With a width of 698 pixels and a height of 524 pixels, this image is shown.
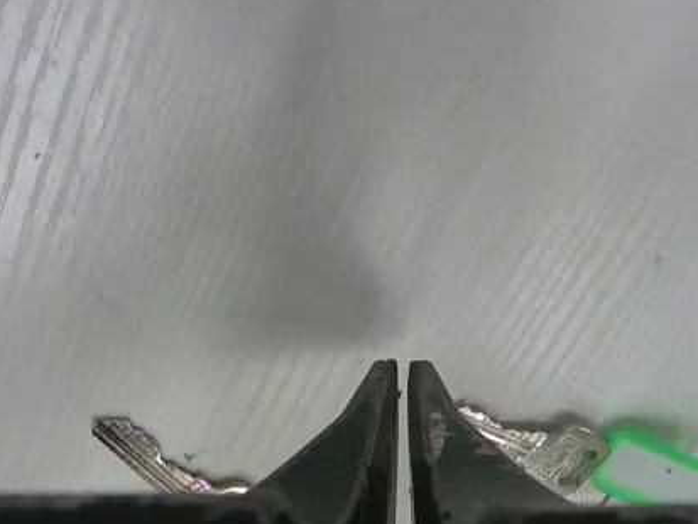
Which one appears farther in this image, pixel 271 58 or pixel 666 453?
pixel 666 453

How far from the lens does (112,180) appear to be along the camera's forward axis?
136 millimetres

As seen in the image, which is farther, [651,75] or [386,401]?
[651,75]

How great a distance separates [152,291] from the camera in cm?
14.5

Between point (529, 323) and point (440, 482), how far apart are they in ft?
0.308

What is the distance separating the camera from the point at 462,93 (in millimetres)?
141

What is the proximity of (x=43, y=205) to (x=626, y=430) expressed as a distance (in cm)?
16.0

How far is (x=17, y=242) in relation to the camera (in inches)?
5.39

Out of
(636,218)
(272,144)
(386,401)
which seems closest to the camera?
(386,401)

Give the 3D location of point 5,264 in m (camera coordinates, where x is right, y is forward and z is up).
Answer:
(-0.068, 0.138, -0.001)

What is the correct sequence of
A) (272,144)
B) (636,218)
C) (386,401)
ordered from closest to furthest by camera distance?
1. (386,401)
2. (272,144)
3. (636,218)

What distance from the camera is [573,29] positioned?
141mm

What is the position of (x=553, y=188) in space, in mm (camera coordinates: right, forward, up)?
(48, 153, 17)

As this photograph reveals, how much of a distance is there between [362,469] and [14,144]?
93 millimetres

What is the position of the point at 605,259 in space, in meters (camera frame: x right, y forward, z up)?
(0.065, 0.163, 0.001)

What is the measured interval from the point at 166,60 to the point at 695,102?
0.119m

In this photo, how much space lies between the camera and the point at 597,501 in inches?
7.60

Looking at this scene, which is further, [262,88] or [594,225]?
[594,225]

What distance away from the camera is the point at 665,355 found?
17.7cm

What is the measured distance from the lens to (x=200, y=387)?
6.12 inches

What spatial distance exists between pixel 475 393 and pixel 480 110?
0.237 ft

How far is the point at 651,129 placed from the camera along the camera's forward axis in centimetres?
15.2

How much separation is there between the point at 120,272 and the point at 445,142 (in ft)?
0.244
